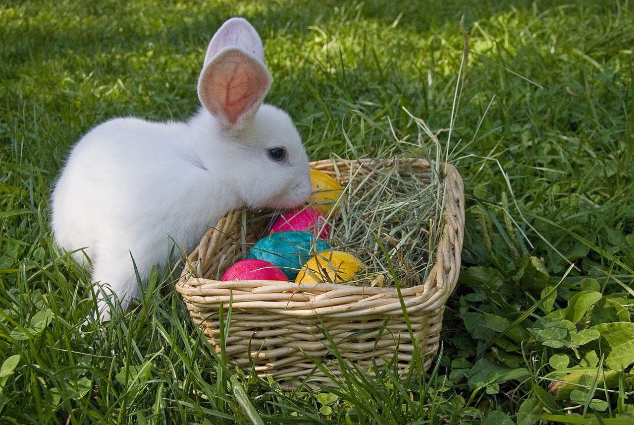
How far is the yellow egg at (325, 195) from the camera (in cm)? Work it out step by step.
Edges: (325, 172), (325, 215)
Actual size ≈ 3.1 cm
Size in pixels = 215 - 172 = 43 px
Focal length ≈ 1450 px
Depth = focal length · actual size / size in pixels = 1450 · 3.1 / 43 = 104.5 cm
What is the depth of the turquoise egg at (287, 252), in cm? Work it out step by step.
Edges: (246, 257), (328, 246)
Actual size ≈ 5.7 cm
Size in pixels = √((328 - 246)² + (257 - 246)²) = 83 px
Depth = focal length · actual size / size in pixels = 1450 · 5.7 / 83 = 99.6 cm
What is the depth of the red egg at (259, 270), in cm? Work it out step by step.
Edges: (221, 278), (288, 278)
Actual size ≈ 4.4 cm
Size in pixels = 288 - 221 = 67 px
Depth = focal length · actual size / size in pixels = 1450 · 4.4 / 67 = 95.2 cm
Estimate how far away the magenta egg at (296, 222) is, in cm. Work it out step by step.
Edges: (271, 226), (329, 232)
Actual size ≈ 4.1 cm
Size in pixels = √((329 - 271)² + (232 - 226)²) = 58 px
Depth = focal length · actual size / size in pixels = 1450 · 4.1 / 58 = 102.5 cm
